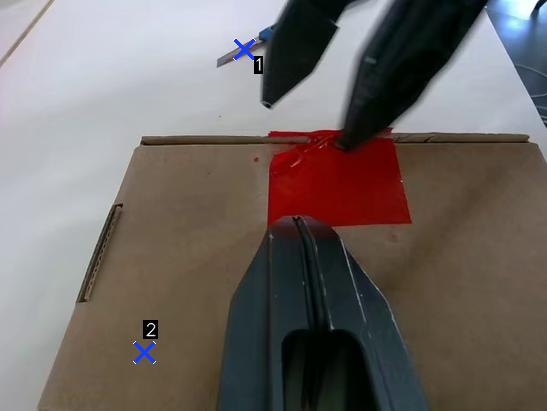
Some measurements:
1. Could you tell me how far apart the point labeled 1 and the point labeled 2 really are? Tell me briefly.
Straight line: 25.2 cm.
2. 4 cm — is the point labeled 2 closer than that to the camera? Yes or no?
No.
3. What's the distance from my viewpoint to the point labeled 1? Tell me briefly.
Around 27.5 cm.
